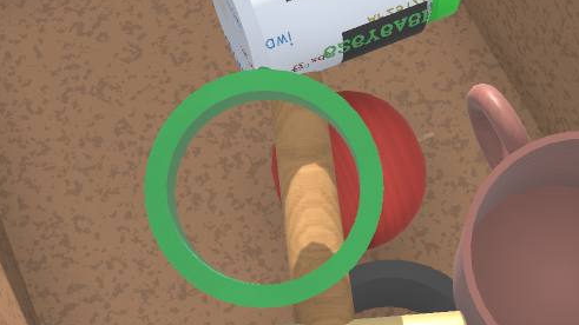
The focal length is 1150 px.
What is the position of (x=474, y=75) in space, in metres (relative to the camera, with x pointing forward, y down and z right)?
(0.620, -0.047, 0.100)

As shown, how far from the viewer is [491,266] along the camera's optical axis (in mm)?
491

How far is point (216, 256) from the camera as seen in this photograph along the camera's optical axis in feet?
1.93

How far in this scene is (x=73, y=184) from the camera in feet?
1.99

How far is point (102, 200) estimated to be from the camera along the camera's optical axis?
0.60m

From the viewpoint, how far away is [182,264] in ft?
1.47

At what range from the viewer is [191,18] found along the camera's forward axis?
643mm

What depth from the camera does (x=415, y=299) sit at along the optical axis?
55.2 cm

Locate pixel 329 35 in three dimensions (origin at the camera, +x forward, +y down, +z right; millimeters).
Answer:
(504, -56, 18)

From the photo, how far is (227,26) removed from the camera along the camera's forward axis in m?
0.54

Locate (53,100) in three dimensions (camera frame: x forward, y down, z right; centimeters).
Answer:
(62.7, -3.4, -12.9)

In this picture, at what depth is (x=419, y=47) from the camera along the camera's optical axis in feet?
2.06
